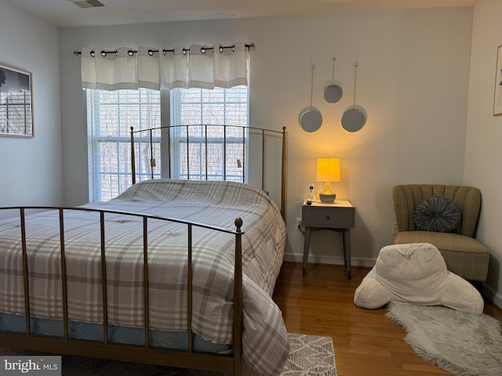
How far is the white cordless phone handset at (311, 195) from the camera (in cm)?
331.8
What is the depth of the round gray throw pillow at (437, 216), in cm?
289.0
